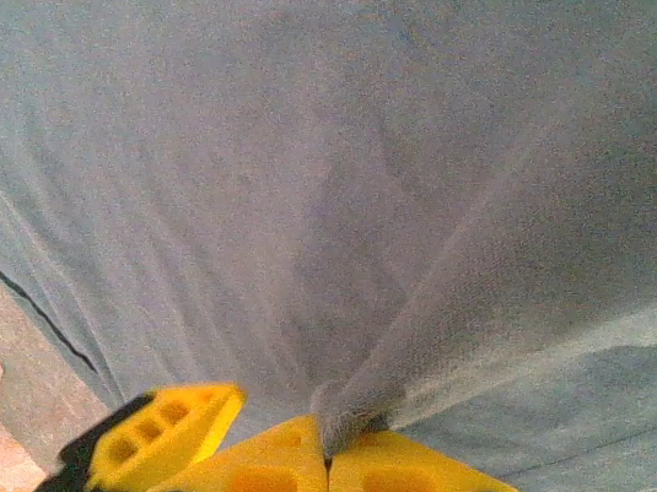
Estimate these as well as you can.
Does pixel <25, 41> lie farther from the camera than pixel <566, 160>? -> yes
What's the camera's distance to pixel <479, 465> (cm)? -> roughly 21.6 centimeters
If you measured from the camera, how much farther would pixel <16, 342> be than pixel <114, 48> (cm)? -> roughly 23.5 centimeters
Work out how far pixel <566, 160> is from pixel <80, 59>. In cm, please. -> roughly 22.9 centimeters
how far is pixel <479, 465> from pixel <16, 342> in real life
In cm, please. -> roughly 44.5 centimeters
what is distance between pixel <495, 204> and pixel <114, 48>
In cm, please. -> roughly 18.6 centimeters
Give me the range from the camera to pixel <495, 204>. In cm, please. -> roughly 16.1 centimeters
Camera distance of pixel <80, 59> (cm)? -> roughly 24.1 centimeters
